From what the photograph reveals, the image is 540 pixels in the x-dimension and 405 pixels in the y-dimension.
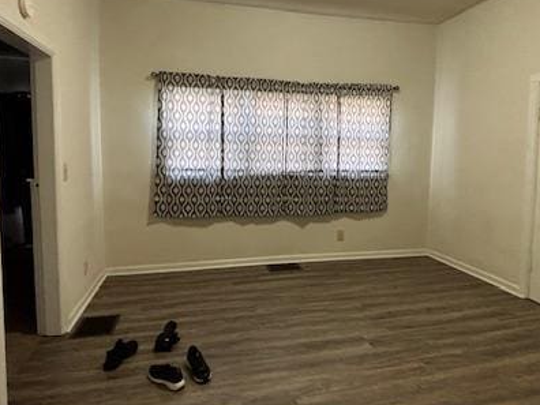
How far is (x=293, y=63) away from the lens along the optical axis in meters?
3.82

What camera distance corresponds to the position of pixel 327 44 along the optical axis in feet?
12.8

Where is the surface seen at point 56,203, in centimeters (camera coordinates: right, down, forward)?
(-142, 0, 242)

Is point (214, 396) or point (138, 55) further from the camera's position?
point (138, 55)

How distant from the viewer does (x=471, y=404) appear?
6.18 feet

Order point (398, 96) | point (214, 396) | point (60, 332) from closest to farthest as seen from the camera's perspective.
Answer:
point (214, 396) → point (60, 332) → point (398, 96)

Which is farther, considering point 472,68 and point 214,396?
point 472,68

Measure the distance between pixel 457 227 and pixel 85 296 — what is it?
3792mm

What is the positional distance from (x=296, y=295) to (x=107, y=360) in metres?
1.60

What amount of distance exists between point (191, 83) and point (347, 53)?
5.92 ft

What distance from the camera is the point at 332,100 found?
3.92 metres

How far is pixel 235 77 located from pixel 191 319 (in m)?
2.40

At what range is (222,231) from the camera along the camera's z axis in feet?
12.9

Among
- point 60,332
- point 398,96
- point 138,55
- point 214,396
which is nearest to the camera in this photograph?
point 214,396

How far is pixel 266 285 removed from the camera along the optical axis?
11.4 feet

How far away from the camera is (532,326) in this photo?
8.85ft

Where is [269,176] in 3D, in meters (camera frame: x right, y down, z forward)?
(0.00, -0.30, 3.88)

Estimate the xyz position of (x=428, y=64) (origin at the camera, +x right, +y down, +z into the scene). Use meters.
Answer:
(1.95, -1.70, 4.17)

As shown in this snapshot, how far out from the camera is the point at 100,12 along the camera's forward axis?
3391 mm

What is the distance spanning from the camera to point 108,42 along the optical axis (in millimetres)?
3440

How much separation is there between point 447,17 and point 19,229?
604 centimetres

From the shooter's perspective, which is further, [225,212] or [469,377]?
[225,212]

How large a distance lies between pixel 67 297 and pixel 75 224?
0.54 m
